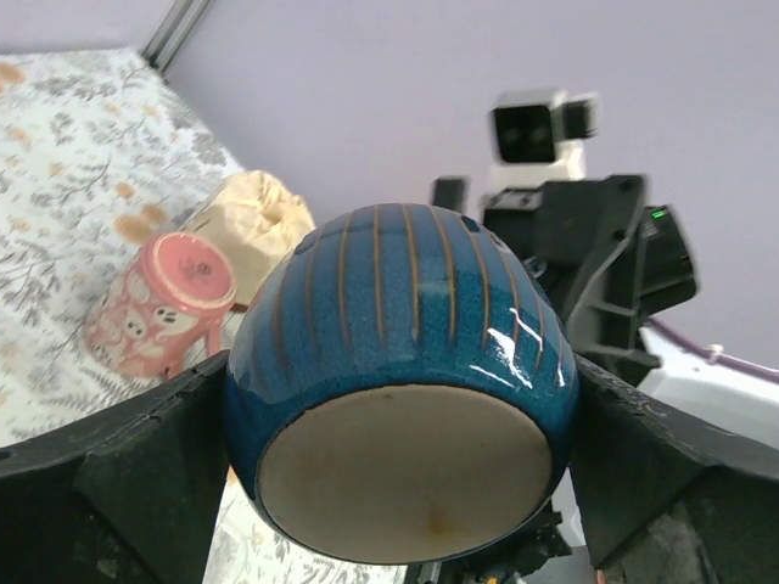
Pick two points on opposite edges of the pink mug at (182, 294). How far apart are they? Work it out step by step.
True size ≈ 13.5 cm
Edge pixels: (122, 373), (216, 250)
Size in pixels = √((216 - 122)² + (373 - 250)²) = 155 px
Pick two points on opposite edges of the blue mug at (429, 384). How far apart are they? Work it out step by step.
True size ≈ 7.4 cm
Edge pixels: (228, 384), (577, 384)
Size in pixels = 577 - 228 = 349 px
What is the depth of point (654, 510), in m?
0.09
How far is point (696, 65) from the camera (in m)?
0.63
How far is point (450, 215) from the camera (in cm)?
13.2
